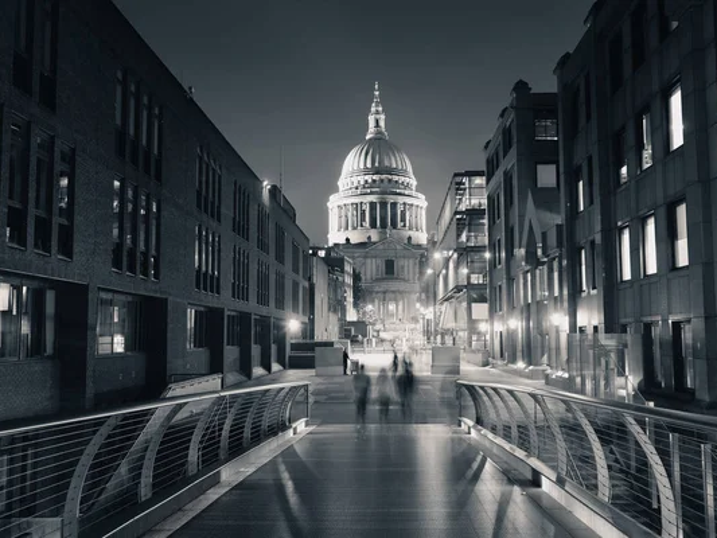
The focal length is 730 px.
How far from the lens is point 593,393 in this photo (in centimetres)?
2192

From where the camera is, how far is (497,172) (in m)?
53.9

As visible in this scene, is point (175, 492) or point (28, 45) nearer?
point (175, 492)

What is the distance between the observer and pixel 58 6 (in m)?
18.7

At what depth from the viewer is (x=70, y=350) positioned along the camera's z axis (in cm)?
1981

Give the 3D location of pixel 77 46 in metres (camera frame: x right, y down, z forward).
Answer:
(-7.51, -5.95, 19.83)

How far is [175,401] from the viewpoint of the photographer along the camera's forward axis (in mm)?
8775

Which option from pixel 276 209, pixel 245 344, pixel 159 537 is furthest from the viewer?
pixel 276 209

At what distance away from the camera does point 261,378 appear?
43.7m

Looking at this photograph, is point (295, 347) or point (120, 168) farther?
point (295, 347)

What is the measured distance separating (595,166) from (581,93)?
16.3ft

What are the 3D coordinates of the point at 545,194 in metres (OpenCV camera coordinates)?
(11.09, -4.43, 43.33)

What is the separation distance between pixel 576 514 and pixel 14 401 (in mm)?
13823

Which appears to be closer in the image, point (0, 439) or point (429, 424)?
point (0, 439)

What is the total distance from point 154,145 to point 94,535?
2128 centimetres

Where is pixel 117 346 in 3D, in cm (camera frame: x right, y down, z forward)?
(-785, 253, 2419)

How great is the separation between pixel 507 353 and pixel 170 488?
139 ft

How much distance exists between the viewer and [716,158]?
1828cm

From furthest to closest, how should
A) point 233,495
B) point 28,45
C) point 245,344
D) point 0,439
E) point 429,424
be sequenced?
point 245,344 → point 429,424 → point 28,45 → point 233,495 → point 0,439

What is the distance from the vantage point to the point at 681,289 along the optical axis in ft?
68.2

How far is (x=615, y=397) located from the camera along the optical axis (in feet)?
68.8

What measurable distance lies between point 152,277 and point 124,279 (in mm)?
3000

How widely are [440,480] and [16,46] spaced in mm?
13648
